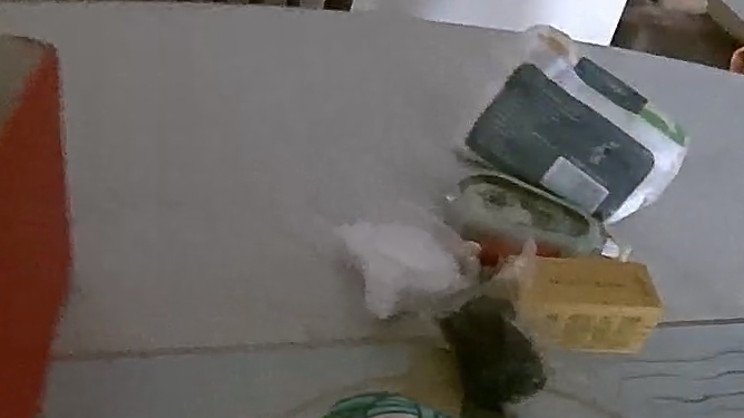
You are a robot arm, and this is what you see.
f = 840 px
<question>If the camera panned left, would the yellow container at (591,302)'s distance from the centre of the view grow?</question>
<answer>yes</answer>
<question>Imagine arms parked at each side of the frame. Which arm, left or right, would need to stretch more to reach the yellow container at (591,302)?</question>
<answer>left</answer>
